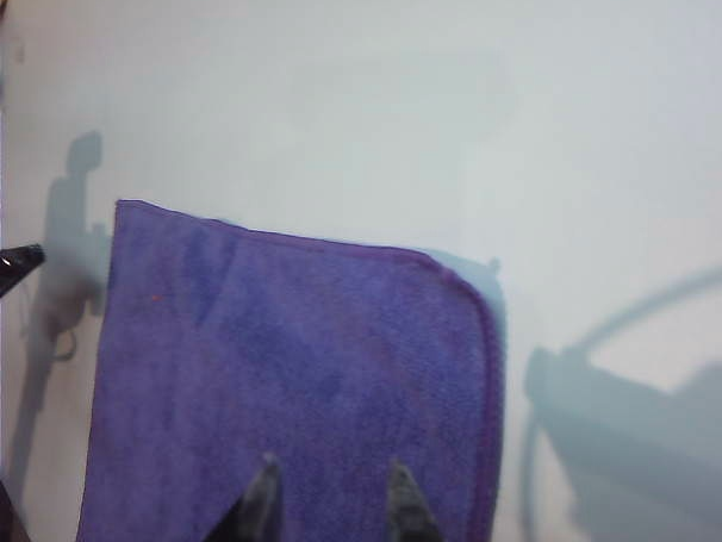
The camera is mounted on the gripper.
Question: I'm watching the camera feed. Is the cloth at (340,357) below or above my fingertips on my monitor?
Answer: Above

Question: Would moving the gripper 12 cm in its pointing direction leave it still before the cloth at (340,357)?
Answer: No

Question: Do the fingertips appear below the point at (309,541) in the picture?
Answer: No

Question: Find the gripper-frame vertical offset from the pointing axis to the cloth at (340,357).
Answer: Down: 5.4 cm

